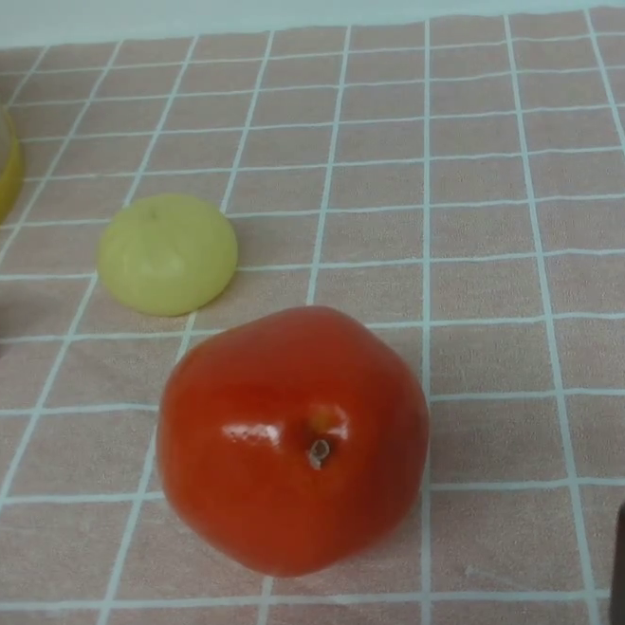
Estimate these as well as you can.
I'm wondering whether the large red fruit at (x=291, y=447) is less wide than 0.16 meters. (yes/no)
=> Yes
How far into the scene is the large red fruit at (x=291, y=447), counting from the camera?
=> Roughly 8.5 inches from the viewpoint.
